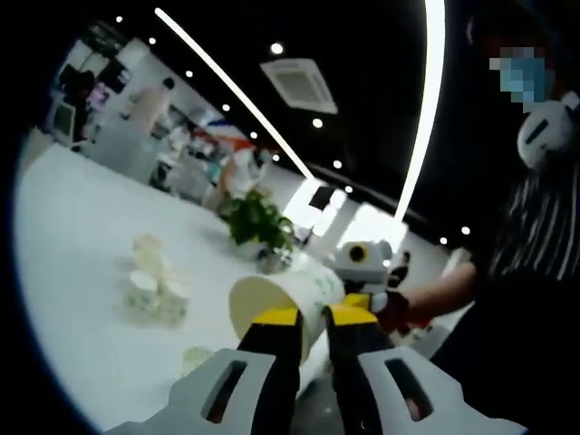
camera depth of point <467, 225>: 331.3 cm
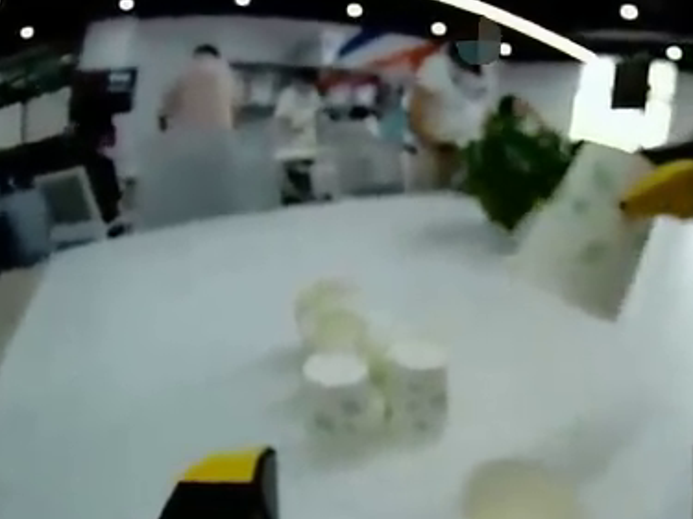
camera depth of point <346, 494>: 27.5 cm
